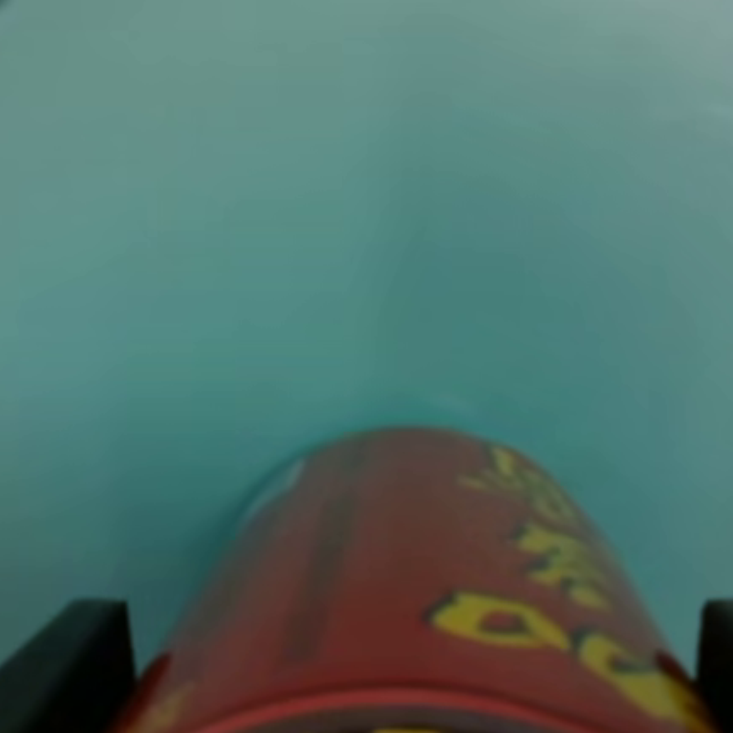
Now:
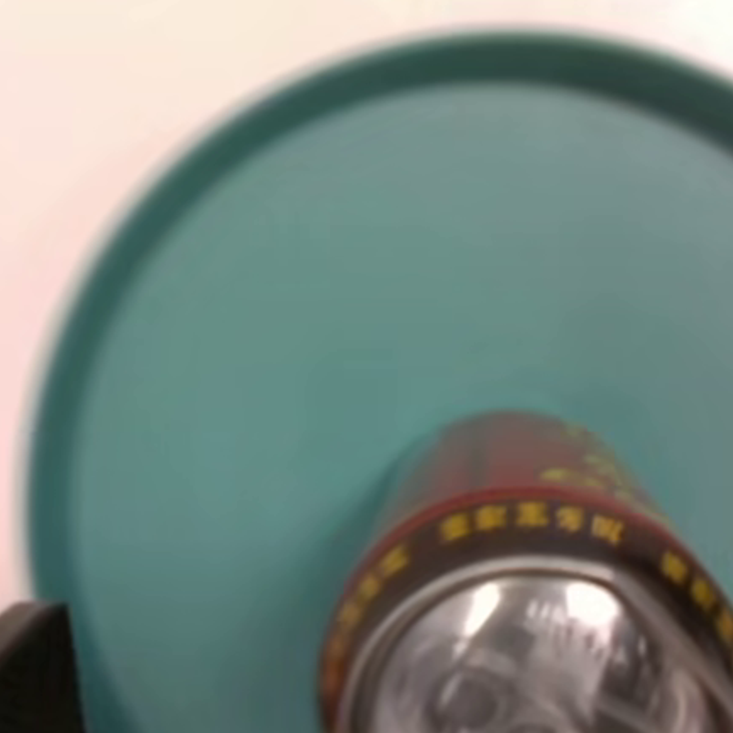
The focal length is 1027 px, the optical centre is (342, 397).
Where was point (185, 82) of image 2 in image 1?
out of view
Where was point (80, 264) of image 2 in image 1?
out of view
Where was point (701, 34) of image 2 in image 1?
out of view
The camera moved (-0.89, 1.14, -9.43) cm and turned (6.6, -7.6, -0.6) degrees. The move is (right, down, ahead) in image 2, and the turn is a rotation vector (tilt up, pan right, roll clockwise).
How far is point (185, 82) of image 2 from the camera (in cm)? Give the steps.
In image 1: out of view, so can't triangulate
Estimated depth ≈ 24.3 cm
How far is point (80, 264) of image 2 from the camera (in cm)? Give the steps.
In image 1: out of view, so can't triangulate
Estimated depth ≈ 25.2 cm
